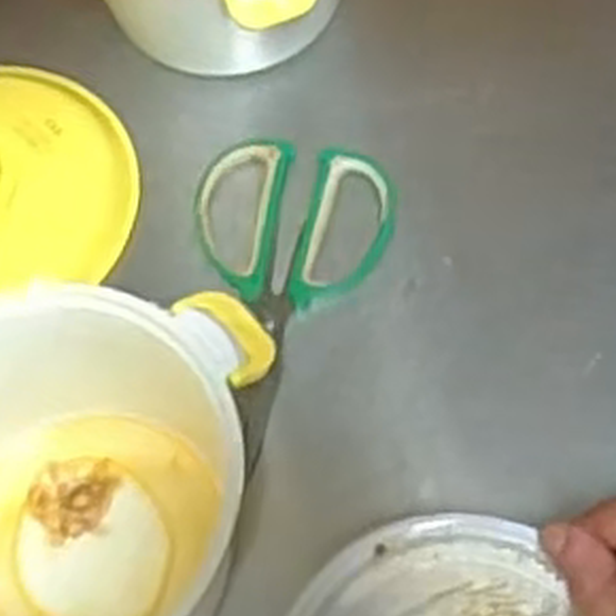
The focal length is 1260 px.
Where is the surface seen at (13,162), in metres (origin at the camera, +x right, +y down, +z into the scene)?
(-0.160, -0.080, 0.699)

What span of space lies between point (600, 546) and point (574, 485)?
98 millimetres

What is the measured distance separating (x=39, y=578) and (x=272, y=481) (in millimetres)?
119

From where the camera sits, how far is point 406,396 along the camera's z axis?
653 mm

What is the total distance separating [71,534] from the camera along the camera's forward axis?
0.628 meters

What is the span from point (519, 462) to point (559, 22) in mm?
394

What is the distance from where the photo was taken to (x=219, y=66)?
746 mm

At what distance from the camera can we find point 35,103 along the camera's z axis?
71.3 centimetres

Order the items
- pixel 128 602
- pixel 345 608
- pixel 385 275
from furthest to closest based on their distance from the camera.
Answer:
1. pixel 385 275
2. pixel 128 602
3. pixel 345 608

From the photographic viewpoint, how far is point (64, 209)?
2.285 feet

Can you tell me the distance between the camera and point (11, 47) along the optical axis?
2.838 ft

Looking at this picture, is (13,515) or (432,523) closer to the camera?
(432,523)

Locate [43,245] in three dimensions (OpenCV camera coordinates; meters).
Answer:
(-0.142, -0.034, 0.693)

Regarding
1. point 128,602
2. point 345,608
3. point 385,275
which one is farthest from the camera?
point 385,275

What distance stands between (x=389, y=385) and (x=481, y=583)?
0.443 ft

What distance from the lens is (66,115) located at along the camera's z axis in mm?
713

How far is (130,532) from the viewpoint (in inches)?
24.80

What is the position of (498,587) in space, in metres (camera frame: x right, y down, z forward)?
(0.083, 0.122, 0.549)

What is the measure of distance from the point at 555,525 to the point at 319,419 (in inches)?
5.64

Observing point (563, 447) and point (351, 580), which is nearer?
point (351, 580)

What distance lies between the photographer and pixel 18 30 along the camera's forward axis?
0.861 meters

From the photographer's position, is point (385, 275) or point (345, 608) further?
point (385, 275)

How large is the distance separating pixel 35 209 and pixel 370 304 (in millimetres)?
190
